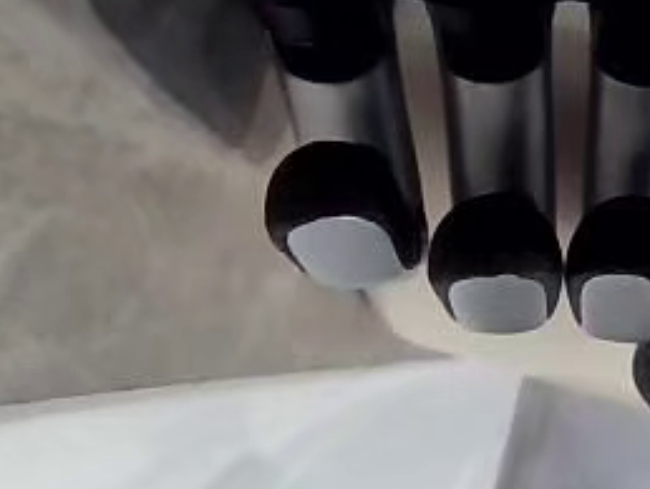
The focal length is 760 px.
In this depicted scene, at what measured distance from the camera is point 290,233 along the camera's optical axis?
0.357 feet

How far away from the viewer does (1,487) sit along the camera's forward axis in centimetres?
20.5

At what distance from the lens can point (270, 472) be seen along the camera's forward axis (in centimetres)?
27.9

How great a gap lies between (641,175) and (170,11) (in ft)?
0.310

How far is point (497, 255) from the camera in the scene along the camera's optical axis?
4.12 inches

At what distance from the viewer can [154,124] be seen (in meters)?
0.169

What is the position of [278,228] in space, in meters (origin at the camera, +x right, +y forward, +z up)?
(-0.006, 0.110, 0.002)

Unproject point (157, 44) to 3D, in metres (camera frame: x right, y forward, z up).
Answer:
(-0.028, 0.162, 0.035)

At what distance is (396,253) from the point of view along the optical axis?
0.112 meters

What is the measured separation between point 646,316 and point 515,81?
1.44 inches

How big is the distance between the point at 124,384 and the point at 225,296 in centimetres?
3.1

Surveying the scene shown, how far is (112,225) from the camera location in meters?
0.171

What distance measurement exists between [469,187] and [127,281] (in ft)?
0.292

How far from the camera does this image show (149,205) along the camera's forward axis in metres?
0.176

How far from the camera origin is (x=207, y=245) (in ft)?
0.630

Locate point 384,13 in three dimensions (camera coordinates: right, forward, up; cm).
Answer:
(0.8, 10.6, 2.9)
